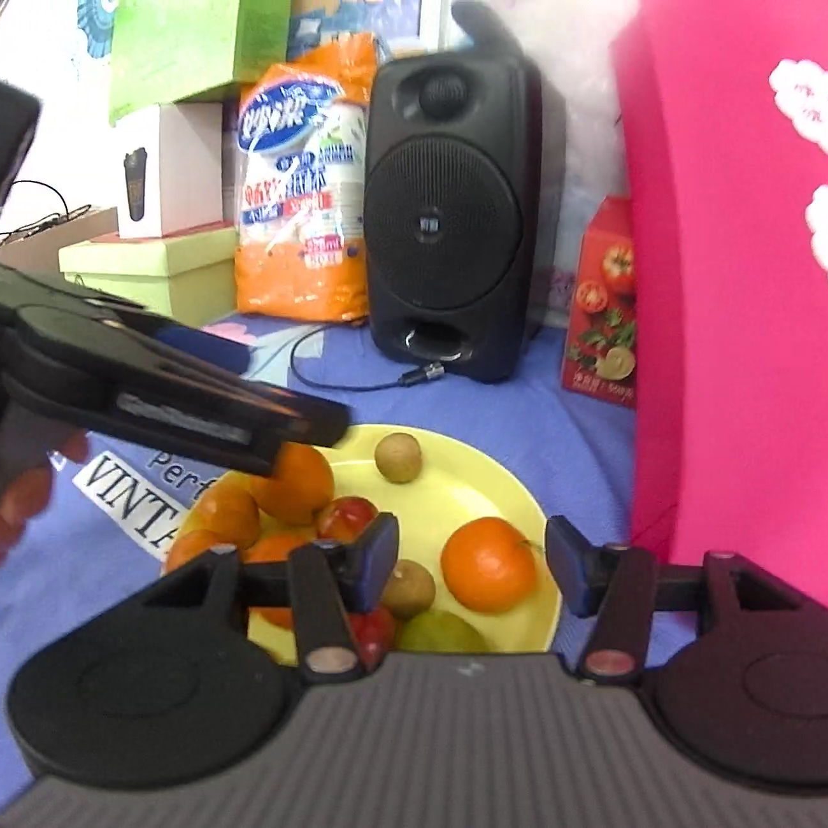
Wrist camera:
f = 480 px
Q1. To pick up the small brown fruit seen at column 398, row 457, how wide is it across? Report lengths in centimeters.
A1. Somewhere near 2.6 centimeters.

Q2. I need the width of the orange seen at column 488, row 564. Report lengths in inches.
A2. I'd say 1.5 inches.

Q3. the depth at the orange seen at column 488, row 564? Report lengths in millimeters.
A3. Close to 179 millimeters.

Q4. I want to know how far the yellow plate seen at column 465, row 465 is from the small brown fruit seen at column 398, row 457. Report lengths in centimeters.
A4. They're about 3.6 centimeters apart.

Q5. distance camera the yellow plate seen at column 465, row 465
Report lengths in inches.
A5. That's 9.8 inches.

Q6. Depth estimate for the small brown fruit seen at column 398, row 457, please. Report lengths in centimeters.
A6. It's about 24.3 centimeters away.

